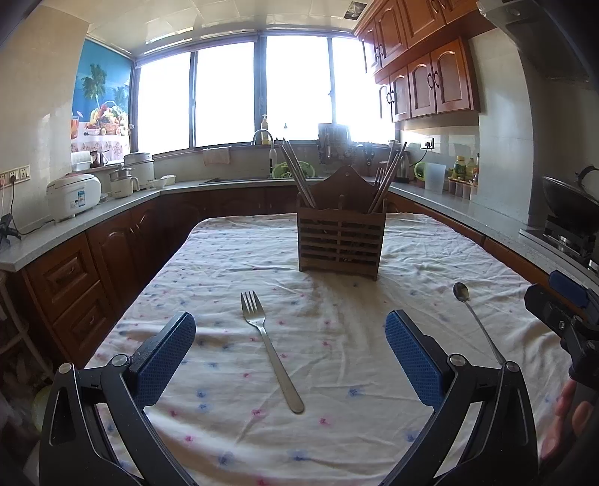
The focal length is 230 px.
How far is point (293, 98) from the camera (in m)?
1.839
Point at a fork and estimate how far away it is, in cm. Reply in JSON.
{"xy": [252, 309], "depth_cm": 31.1}
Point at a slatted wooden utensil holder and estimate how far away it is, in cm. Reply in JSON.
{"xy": [341, 240], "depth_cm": 38.2}
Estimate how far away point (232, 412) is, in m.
0.164
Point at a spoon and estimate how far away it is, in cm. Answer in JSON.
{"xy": [460, 291], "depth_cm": 30.3}
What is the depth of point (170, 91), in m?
1.725
